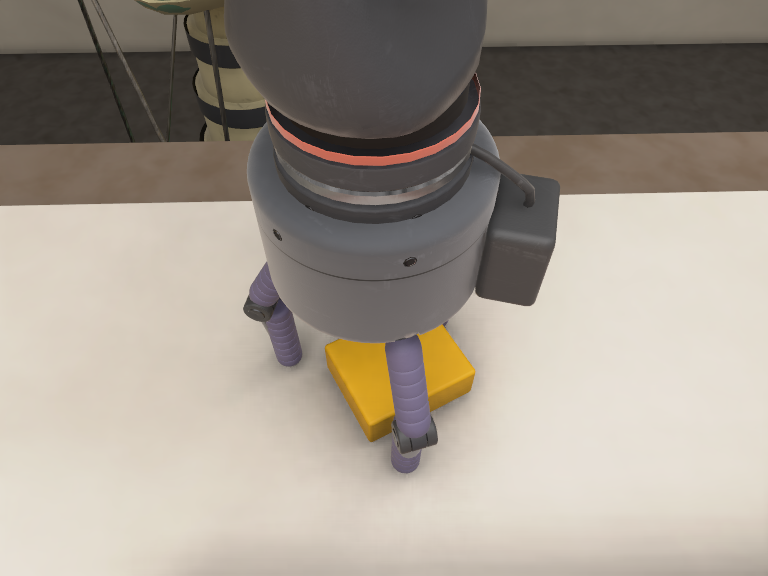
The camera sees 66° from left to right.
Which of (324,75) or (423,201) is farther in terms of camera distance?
(423,201)

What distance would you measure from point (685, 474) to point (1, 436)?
33.3 centimetres

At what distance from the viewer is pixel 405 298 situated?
190 mm

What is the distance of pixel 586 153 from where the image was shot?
0.494m

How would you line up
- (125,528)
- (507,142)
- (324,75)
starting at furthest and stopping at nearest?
(507,142), (125,528), (324,75)

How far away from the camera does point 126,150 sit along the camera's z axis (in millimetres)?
495

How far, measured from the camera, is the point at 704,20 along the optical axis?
1.790 m

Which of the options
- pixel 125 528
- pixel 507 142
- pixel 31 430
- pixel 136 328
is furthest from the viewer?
pixel 507 142

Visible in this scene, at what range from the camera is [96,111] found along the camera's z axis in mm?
1644

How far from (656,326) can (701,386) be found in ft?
0.130

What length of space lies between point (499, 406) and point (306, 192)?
177 mm

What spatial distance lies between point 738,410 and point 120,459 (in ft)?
1.013

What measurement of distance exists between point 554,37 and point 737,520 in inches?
71.37

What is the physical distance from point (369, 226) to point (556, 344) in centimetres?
18.9

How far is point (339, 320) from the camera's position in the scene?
0.201 metres

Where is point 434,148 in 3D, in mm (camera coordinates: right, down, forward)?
(13, -37, 159)

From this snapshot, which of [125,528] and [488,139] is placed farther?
[125,528]

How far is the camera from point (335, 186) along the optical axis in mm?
165

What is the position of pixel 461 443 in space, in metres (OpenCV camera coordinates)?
(0.038, 0.076, 0.293)

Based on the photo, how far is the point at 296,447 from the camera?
0.955 ft

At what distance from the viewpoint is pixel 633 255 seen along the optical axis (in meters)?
0.365

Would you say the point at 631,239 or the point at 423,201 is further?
the point at 631,239

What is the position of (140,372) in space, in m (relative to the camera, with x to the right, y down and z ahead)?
(-0.129, 0.045, 0.316)
